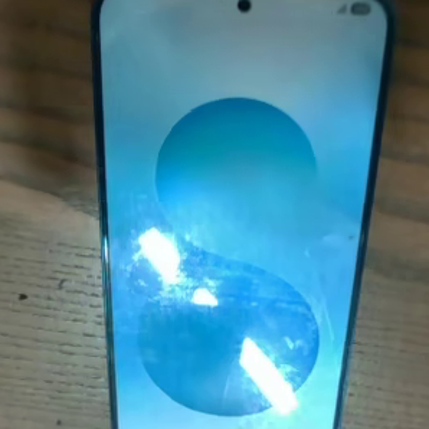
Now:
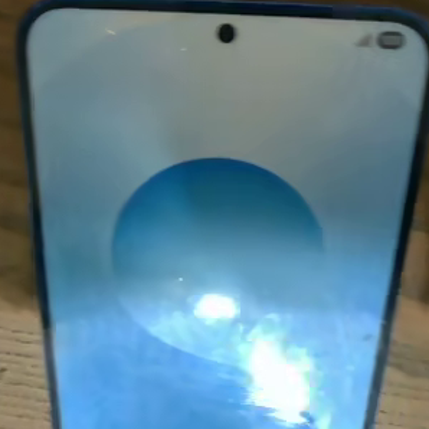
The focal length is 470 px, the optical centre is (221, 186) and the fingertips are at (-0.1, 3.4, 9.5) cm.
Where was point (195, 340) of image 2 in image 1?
[219, 243]
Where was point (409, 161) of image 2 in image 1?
[378, 100]
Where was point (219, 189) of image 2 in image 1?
[239, 122]
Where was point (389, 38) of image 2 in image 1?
[359, 7]
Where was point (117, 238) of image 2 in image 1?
[160, 164]
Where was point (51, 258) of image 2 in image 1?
[110, 184]
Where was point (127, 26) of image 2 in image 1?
[172, 0]
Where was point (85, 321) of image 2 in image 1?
[135, 236]
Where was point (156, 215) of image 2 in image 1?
[190, 144]
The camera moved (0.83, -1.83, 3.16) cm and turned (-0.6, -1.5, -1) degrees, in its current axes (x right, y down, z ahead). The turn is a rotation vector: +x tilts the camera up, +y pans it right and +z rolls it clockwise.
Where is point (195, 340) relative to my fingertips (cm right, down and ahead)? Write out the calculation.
In image 1: (219, 243)
Lens distortion: small
Without the rotation = (219, 243) rotated by (0.6, 1.5, 1) degrees = (230, 238)
Parallax in y = 238 − 340 = -102 px
Pixels from centre = 238 − 186 = 52 px
Depth = (focal length × move down − pixels from centre × move ahead) ÷ parallax = (470 × (-1.83) − 52 × 3.16) ÷ (-102) = (-860.1 − 164.32) ÷ (-102) = -1024.42 ÷ (-102) = 10.0 cm
Right of the camera = (x − centre x) × depth ÷ focal length = (195 − 221) × 10.0 ÷ 470 = -0.6 cm
Down from the camera = (y − centre y) × depth ÷ focal length = (340 − 186) × 10.0 ÷ 470 = 3.3 cm
Offset = (right, down, depth) − fingertips = (-0.6, 3.3, 10.0) − (-0.1, 3.4, 9.5) = (-0.5, -0.1, 0.5) cm
Would the fingertips close on that exact spot? yes
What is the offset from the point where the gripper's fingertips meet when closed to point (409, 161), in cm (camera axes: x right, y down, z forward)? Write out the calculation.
In image 1: (378, 100)
Lens distortion: small
Without the rotation = (378, 100) rotated by (0.6, 1.5, 1) degrees = (394, 97)
Parallax in y = 97 − 161 = -64 px
Pixels from centre = 97 − 186 = -89 px
Depth = (focal length × move down − pixels from centre × move ahead) ÷ parallax = (470 × (-1.83) − (-89) × 3.16) ÷ (-64) = (-860.1 − (-281.24)) ÷ (-64) = -578.86 ÷ (-64) = 9.0 cm
Right of the camera = (x − centre x) × depth ÷ focal length = (409 − 221) × 9.0 ÷ 470 = 3.6 cm
Down from the camera = (y − centre y) × depth ÷ focal length = (161 − 186) × 9.0 ÷ 470 = -0.5 cm
Offset = (right, down, depth) − fingertips = (3.6, -0.5, 9.0) − (-0.1, 3.4, 9.5) = (3.7, -3.9, -0.5) cm
Would the fingertips close on that exact spot? no
